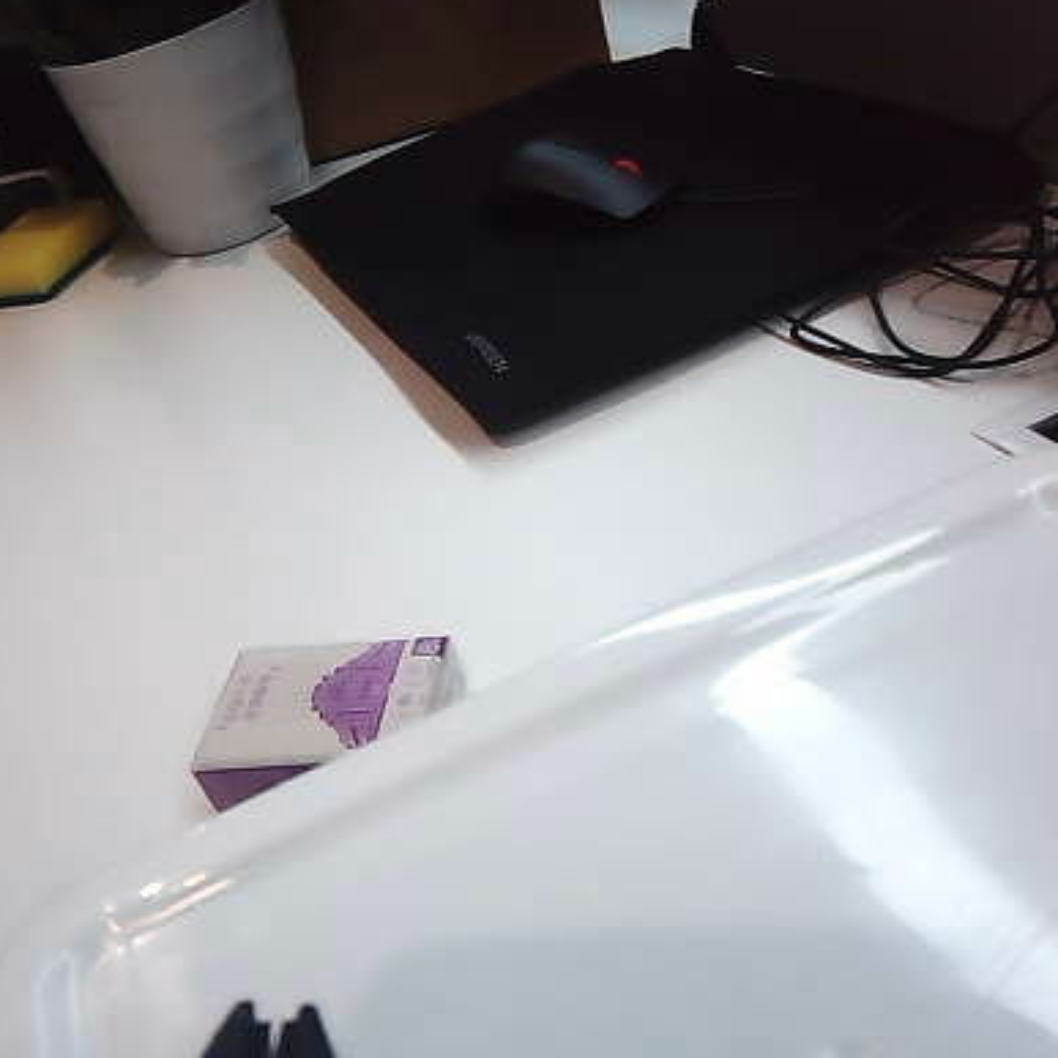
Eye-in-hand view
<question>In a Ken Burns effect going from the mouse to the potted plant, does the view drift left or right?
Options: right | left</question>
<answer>left</answer>
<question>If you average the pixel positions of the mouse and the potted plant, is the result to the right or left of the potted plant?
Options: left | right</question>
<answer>right</answer>
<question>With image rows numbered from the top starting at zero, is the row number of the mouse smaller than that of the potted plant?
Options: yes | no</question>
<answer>no</answer>
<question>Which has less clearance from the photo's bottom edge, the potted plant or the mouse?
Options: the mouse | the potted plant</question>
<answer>the mouse</answer>
